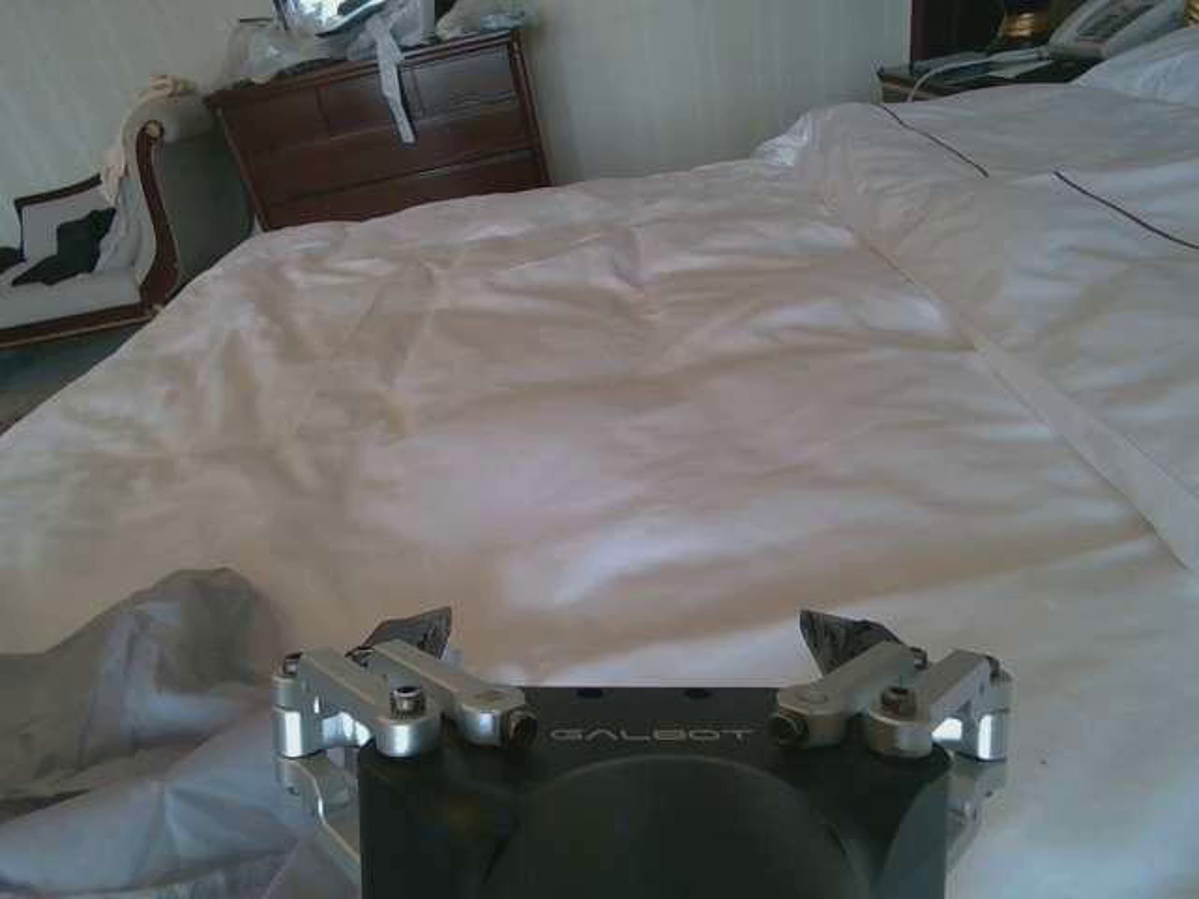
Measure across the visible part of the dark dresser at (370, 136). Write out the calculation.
Real size ≈ 114.9 cm
Opposite edges: (237, 162), (533, 106)
Apparent size = √((533 - 237)² + (162 - 106)²) = 301 px
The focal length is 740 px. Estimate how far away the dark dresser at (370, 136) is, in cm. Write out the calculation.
Depth = focal length · real size / apparent size = 740 · 114.9 / 301 = 282.5 cm
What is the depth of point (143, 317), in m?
2.794
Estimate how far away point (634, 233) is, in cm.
110.3
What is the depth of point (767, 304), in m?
0.731
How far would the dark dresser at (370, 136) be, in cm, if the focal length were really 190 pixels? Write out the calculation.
Depth = focal length · real size / apparent size = 190 · 114.9 / 301 = 72.5 cm
